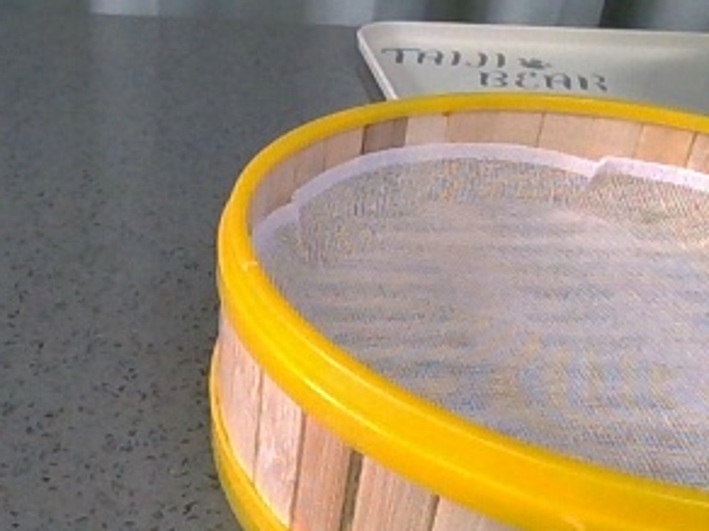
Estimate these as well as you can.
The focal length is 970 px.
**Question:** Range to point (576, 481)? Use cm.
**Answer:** 17.6 cm

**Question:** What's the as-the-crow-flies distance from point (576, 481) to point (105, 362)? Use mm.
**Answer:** 173 mm

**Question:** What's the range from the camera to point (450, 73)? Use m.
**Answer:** 0.620 m

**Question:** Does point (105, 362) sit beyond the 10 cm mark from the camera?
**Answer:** yes

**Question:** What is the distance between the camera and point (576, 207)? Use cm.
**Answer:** 36.4 cm

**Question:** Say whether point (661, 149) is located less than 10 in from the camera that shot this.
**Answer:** no

